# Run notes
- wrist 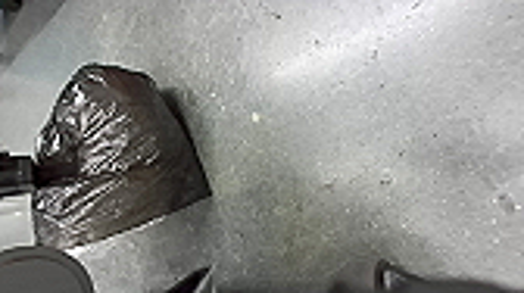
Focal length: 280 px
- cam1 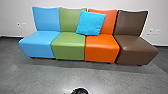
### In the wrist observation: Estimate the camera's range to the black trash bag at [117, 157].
Roughly 17.8 in from the viewpoint.

